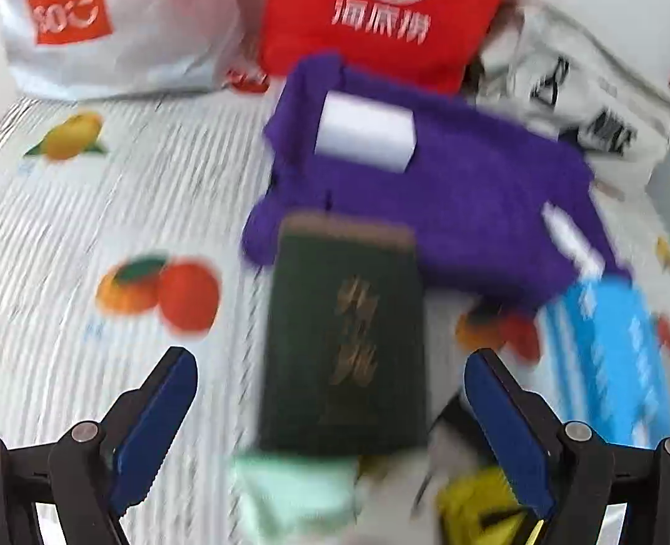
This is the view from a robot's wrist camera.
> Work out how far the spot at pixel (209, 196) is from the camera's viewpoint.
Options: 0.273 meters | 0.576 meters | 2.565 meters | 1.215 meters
0.273 meters
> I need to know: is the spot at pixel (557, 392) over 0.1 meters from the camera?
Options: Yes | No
Yes
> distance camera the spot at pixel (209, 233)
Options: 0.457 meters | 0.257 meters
0.257 meters
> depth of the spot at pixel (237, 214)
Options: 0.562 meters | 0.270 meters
0.270 meters
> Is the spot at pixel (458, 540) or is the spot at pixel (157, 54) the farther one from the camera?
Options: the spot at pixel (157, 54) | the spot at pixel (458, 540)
the spot at pixel (157, 54)
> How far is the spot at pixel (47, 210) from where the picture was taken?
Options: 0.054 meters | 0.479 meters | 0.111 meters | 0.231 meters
0.231 meters
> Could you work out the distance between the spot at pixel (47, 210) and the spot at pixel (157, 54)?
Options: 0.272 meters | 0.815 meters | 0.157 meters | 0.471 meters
0.157 meters
